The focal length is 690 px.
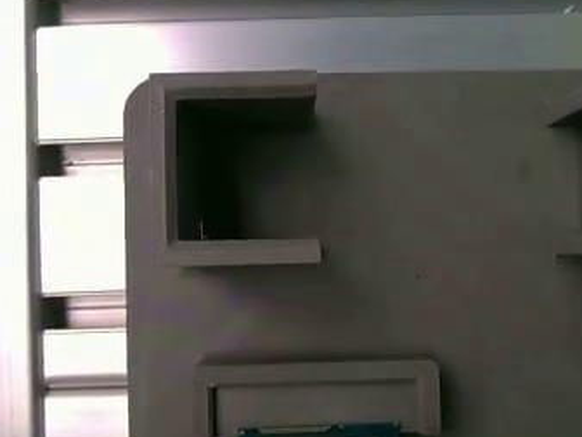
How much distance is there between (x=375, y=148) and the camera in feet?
0.573

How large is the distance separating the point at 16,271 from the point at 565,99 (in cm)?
14.5

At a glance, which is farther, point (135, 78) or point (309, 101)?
point (135, 78)

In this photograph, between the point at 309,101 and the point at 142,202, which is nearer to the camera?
the point at 309,101

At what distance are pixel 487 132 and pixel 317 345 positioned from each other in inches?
2.73

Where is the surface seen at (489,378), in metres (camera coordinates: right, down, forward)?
(0.050, 0.040, 0.172)

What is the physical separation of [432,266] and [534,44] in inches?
2.61

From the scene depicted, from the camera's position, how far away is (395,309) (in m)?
0.172

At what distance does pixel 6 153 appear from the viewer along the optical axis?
181 millimetres

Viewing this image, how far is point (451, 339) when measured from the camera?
6.77 inches

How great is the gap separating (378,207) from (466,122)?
1.24 inches

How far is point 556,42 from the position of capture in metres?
0.182

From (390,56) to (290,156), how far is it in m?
0.039

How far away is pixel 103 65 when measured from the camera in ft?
0.598

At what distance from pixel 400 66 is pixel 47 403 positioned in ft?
0.421

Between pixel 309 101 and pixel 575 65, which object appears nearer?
pixel 309 101

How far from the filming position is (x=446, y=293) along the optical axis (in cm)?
17.3

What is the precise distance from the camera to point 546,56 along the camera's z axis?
18.2 cm

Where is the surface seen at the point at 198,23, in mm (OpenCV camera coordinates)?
(-25, -52, 183)

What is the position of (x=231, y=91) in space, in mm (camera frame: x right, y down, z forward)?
(-12, -25, 137)

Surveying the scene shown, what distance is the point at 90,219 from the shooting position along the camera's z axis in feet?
0.592
